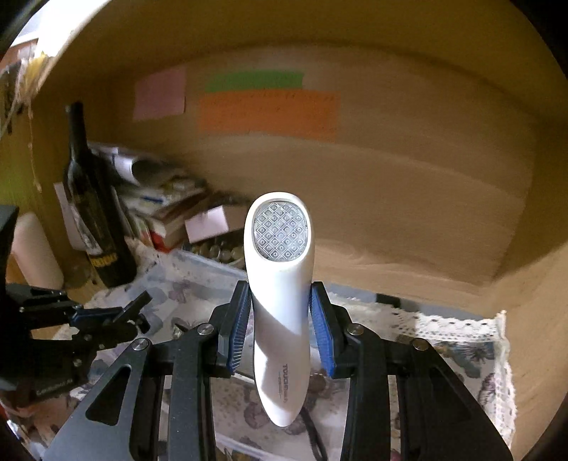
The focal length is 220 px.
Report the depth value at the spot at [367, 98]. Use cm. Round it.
21
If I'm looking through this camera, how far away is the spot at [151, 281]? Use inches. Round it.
11
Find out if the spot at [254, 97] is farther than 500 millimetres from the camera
No.
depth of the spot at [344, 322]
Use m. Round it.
0.08
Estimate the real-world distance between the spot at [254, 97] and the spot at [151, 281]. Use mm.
300
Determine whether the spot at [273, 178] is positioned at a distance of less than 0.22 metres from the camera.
No.
